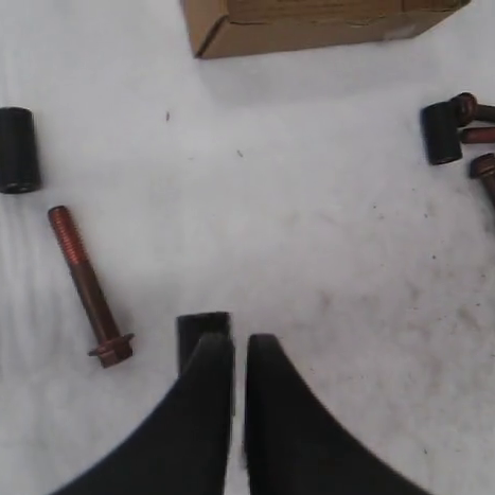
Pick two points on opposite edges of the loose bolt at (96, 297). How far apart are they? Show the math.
True size ≈ 6.6 cm
Opposite edges: (74, 222), (116, 363)
Apparent size = √((116 - 74)² + (363 - 222)²) = 147 px
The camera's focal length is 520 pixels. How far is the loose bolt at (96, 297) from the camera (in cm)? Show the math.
Depth = focal length × true size / apparent size = 520 × 6.6 / 147 = 23.3 cm
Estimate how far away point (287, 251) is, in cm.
27.5
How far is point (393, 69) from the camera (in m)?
0.315
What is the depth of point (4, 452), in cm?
21.7
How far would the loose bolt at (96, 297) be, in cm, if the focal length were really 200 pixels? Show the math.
Depth = focal length × true size / apparent size = 200 × 6.6 / 147 = 9.0 cm
